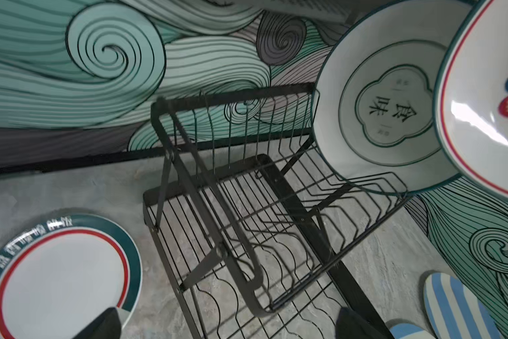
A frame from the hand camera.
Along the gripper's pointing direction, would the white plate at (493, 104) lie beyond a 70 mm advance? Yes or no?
yes
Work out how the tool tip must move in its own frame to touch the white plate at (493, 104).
233 mm to the right, 60 mm up, 144 mm forward
